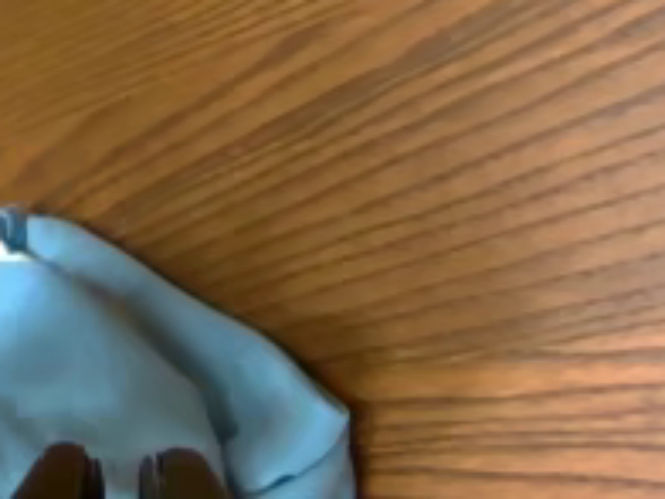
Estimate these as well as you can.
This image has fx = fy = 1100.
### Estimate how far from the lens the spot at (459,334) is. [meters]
Somewhere near 0.363 m.

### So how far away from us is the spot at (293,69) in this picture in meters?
Close to 0.394 m.

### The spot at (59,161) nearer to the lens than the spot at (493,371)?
no

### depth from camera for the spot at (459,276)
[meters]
Roughly 0.362 m from the viewpoint.

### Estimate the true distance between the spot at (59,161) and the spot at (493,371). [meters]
Looks like 0.207 m.

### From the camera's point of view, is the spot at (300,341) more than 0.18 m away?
yes

